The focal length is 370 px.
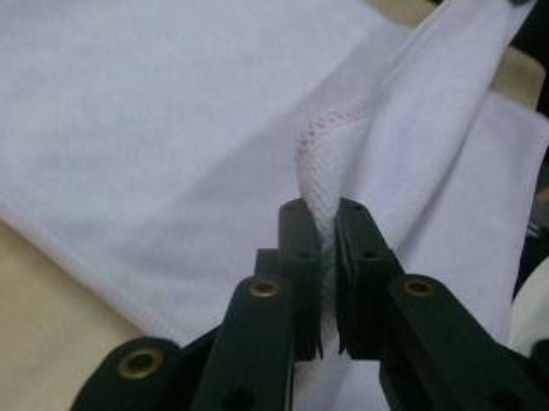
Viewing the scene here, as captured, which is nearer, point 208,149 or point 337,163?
point 337,163

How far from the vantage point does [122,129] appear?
0.214 meters

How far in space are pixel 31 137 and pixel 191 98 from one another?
93 mm

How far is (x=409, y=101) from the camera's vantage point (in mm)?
191

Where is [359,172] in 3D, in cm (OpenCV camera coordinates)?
(3.6, -1.4, 15.8)

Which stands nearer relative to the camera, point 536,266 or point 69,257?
point 69,257

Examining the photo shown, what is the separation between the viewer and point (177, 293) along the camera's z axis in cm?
16.7

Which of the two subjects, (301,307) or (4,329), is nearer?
(301,307)

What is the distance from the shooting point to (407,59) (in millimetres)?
206

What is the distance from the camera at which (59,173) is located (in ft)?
0.615

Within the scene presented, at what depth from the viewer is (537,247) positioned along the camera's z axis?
32.5 centimetres

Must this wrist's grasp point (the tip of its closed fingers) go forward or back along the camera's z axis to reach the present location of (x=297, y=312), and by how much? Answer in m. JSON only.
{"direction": "back", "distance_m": 0.035}

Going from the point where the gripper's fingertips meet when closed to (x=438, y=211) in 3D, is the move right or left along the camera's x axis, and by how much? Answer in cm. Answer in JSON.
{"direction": "right", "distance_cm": 9.3}

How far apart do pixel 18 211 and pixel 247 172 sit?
0.372 ft

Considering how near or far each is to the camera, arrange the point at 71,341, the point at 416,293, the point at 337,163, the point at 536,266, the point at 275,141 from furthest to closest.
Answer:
the point at 536,266
the point at 275,141
the point at 71,341
the point at 337,163
the point at 416,293

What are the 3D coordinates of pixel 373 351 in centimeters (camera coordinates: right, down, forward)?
(2.1, 3.1, 7.7)

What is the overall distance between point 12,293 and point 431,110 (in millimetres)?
210

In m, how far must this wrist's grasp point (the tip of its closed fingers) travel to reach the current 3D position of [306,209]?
0.009

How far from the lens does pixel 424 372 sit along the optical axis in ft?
0.173

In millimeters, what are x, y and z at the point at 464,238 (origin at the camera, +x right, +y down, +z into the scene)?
(119, 21, 230)

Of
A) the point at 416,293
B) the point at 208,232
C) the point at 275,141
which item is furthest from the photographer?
the point at 275,141

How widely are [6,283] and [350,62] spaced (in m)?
0.288

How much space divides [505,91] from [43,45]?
390 millimetres

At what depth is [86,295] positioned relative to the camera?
158mm

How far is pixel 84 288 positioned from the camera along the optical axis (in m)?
0.159

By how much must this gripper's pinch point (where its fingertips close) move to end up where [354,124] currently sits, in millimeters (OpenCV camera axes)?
(15, -36, 18)
